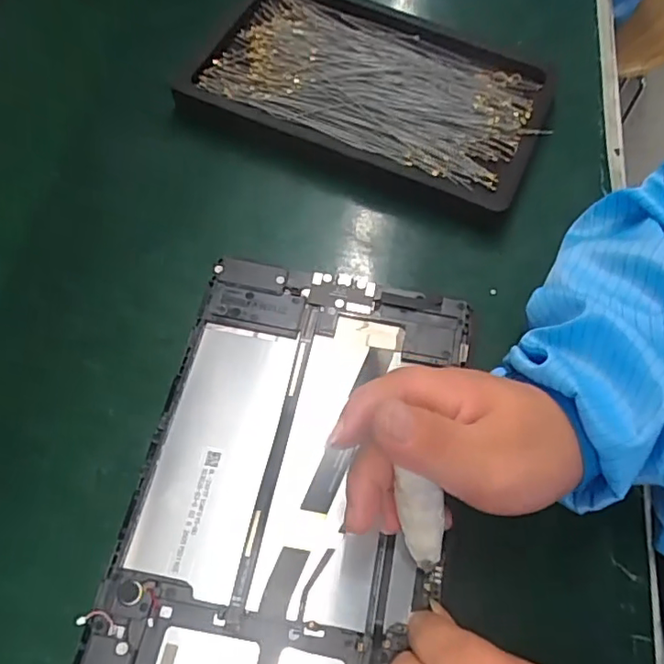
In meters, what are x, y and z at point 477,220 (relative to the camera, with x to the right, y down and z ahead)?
(0.098, -0.073, 0.382)

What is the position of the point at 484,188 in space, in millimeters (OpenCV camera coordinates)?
(103, -95, 385)

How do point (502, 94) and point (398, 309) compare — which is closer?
point (398, 309)

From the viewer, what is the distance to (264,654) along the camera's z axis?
0.24m

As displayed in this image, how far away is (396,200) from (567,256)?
5.42 inches

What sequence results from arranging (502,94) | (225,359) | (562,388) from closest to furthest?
(562,388), (225,359), (502,94)

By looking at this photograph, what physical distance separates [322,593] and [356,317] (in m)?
0.14

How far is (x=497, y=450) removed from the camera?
0.20 metres

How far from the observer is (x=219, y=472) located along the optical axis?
0.28m

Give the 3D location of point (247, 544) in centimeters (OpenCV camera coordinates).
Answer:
(-3.9, 9.9, 25.9)

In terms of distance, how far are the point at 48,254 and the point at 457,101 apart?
0.29m

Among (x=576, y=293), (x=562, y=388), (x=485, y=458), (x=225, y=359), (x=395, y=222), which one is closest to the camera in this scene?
(x=485, y=458)

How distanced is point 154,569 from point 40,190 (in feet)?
0.90

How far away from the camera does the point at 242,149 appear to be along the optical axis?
40.6 cm

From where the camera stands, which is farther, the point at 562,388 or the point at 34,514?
the point at 34,514

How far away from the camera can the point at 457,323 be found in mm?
321

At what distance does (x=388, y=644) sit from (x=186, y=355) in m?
0.17

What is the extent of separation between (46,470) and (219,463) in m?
0.10

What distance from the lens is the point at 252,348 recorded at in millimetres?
313

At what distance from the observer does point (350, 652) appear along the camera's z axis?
9.47 inches

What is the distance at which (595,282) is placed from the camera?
0.889 feet

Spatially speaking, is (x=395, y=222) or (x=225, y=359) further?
(x=395, y=222)

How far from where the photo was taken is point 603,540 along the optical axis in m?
0.29
